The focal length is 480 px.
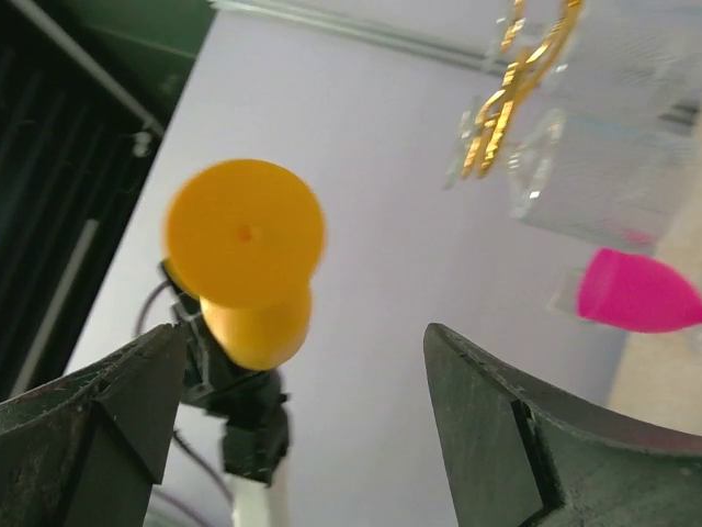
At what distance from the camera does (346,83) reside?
94.0 centimetres

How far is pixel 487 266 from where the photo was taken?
2.852 ft

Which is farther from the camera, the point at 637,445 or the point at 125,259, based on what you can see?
the point at 125,259

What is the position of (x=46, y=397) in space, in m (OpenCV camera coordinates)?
(-0.056, 0.025, 0.082)

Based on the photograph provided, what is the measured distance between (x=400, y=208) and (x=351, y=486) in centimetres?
50.9

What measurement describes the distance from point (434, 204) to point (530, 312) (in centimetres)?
25.3

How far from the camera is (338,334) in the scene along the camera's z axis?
0.87 m

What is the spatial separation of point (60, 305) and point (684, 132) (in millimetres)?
2593

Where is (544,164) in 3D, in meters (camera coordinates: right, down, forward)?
(0.103, -0.053, 0.262)

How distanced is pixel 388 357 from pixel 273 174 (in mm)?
682

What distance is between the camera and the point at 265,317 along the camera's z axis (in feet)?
0.94

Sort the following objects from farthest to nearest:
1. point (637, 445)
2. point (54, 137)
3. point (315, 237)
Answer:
point (54, 137) > point (315, 237) > point (637, 445)

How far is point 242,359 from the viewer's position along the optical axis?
340 mm

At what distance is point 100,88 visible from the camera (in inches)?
79.28

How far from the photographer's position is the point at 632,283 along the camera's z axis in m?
0.48

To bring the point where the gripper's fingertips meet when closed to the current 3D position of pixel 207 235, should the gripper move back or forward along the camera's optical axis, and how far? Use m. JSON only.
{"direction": "forward", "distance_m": 0.060}

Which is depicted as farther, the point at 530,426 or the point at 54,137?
the point at 54,137

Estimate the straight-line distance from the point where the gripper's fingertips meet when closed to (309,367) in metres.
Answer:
0.74

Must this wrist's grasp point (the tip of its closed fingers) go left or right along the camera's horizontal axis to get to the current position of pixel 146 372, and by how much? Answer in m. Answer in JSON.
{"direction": "left", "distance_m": 0.032}

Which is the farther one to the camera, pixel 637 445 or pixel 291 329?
pixel 291 329

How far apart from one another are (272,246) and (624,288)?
407 millimetres

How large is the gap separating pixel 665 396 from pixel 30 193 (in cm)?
229.0

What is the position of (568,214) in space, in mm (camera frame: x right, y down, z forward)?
(117, -26, 266)

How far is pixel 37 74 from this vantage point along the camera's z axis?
1806mm

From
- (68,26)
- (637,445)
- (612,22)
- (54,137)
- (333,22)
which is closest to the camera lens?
(637,445)

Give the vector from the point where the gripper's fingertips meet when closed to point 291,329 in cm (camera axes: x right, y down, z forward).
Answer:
(-2.4, 2.2, 16.0)

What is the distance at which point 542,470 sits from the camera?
0.07 metres
